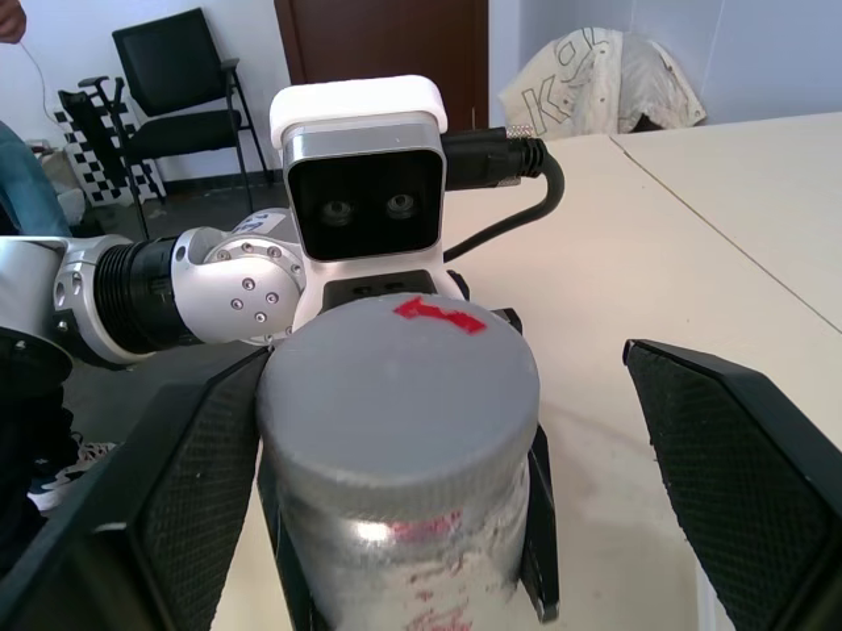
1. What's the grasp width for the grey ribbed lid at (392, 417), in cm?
4.6 cm
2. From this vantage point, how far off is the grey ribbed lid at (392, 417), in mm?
82 mm
